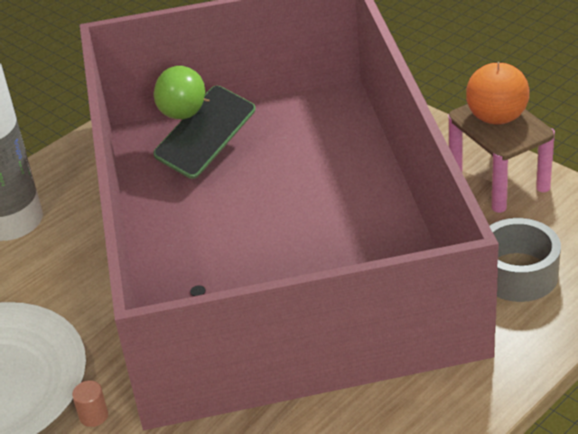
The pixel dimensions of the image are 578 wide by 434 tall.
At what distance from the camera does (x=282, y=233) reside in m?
1.538

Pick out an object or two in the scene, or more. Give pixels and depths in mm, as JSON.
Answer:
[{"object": "cylinder", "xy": [90, 403], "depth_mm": 1296}]

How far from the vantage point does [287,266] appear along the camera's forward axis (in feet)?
4.886

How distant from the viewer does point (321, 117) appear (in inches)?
67.98

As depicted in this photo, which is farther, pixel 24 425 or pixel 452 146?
pixel 452 146

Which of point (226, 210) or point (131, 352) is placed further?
point (226, 210)

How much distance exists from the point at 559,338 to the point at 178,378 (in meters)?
0.436

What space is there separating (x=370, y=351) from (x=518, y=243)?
0.910ft

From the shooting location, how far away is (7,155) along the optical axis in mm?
1510

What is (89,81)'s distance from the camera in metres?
1.544

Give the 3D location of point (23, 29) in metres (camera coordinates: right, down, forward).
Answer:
(-0.753, -0.531, 3.393)

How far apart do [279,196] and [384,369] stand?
14.01 inches

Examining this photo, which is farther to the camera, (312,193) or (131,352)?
(312,193)

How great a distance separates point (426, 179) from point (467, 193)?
16.7 centimetres

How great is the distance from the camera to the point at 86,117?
3.026 metres

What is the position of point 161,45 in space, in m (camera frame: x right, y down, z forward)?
(-0.180, -0.242, 1.692)

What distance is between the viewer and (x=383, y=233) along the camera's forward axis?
152.1cm

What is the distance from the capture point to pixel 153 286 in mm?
1483
